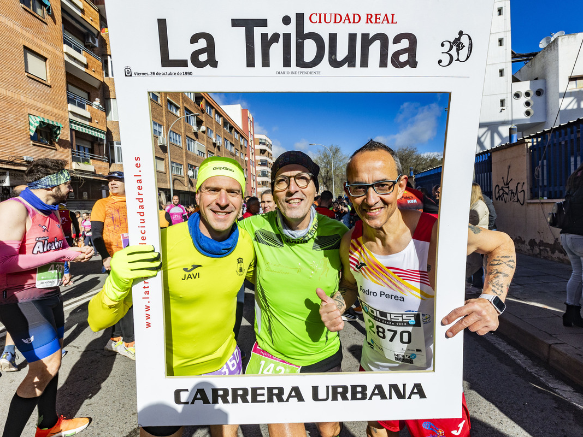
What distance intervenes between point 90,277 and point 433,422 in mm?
9291

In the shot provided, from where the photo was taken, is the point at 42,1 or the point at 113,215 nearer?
the point at 113,215

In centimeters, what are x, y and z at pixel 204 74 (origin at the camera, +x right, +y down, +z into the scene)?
(-32, -53, 113)

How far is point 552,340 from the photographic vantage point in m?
3.30

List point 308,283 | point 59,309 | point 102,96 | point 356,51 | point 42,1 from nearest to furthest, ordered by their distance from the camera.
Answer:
1. point 356,51
2. point 308,283
3. point 59,309
4. point 42,1
5. point 102,96

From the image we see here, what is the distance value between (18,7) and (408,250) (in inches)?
864

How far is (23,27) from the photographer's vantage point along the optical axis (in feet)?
50.3

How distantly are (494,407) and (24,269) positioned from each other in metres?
3.85

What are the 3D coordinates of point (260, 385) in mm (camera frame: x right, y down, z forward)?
(-136, 731, 1343)

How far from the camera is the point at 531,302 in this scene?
4566 mm

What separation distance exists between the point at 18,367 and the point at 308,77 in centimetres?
470

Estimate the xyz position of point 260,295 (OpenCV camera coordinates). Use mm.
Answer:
(-187, 472, 1884)

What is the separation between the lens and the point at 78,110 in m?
19.2

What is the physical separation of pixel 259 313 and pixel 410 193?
5.05ft

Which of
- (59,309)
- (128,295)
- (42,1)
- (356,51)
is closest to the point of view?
(356,51)

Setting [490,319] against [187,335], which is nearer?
[490,319]

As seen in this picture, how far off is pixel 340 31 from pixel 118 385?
147 inches

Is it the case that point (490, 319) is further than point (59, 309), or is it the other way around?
point (59, 309)

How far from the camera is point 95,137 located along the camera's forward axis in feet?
70.7

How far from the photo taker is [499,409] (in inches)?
98.9

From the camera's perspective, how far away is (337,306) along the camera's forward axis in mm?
1590

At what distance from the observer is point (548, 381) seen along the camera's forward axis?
2.89 meters

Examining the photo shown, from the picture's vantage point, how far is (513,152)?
27.1 feet
